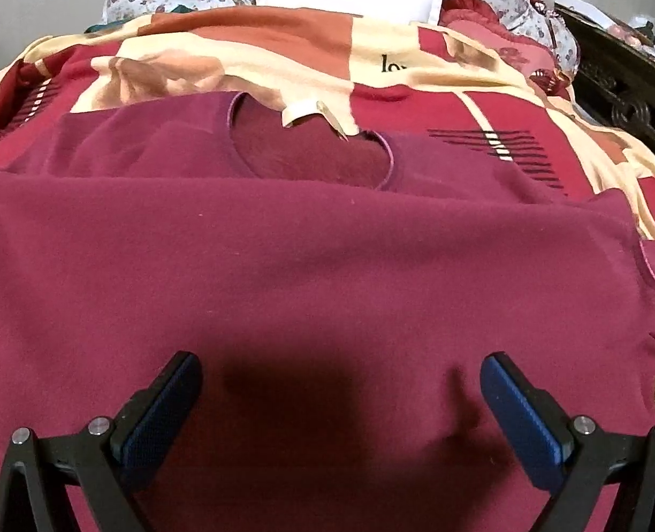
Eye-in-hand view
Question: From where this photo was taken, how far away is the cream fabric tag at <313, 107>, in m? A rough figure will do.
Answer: 0.18 m

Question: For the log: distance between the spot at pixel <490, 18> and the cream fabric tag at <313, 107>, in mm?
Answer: 783 mm

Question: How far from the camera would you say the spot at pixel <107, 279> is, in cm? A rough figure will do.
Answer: 11 cm

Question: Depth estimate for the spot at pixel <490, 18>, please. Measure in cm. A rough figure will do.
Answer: 58 cm

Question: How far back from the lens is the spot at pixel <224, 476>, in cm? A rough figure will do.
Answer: 9 cm

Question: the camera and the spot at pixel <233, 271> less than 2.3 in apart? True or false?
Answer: False

